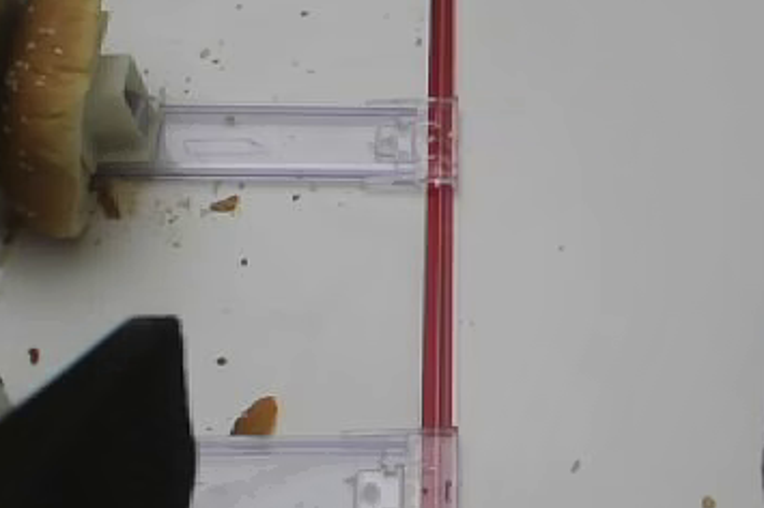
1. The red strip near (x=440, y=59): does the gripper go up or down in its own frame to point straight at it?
down
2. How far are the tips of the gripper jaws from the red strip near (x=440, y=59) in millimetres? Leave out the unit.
300
